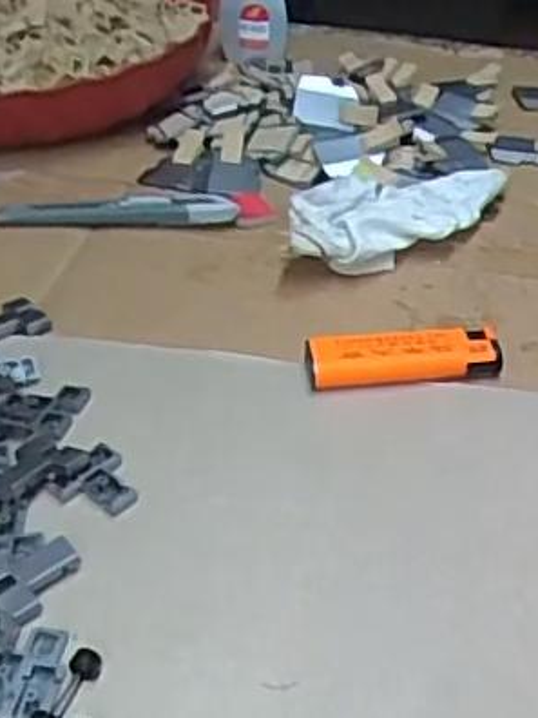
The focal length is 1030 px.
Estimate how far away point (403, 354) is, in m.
0.421
